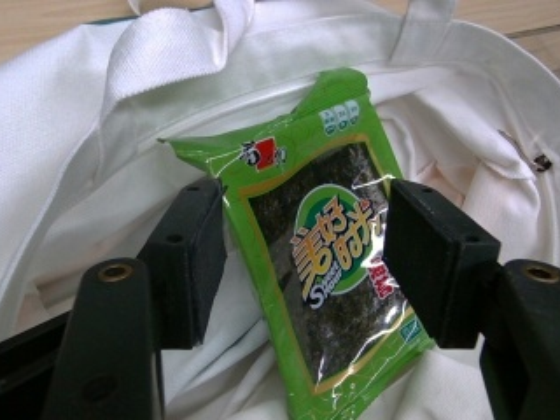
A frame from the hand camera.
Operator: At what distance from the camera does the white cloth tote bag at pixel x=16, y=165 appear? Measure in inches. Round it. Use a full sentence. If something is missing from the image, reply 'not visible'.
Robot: From where the picture was taken, the white cloth tote bag at pixel x=16, y=165 is about 5 inches away.
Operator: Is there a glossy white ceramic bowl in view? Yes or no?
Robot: No.
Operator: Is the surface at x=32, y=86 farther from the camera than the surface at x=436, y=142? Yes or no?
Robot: No.
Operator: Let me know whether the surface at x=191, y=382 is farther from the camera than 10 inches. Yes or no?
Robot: No.
